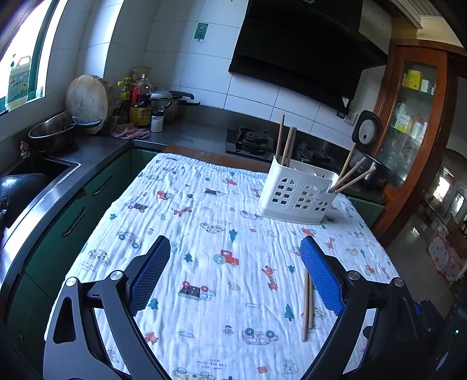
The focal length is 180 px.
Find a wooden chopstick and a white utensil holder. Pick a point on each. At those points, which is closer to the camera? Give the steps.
Wooden chopstick: at (364, 176), depth ≈ 35.5 cm
White utensil holder: at (295, 195), depth ≈ 41.7 cm
Comparison: 35.5 < 41.7
Answer: wooden chopstick
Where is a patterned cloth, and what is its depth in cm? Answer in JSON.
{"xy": [222, 313], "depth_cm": 22.2}
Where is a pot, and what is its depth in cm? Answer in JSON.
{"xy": [161, 98], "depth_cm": 88.2}
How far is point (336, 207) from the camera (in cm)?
59.5
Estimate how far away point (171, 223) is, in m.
0.350
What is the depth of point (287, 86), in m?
1.008
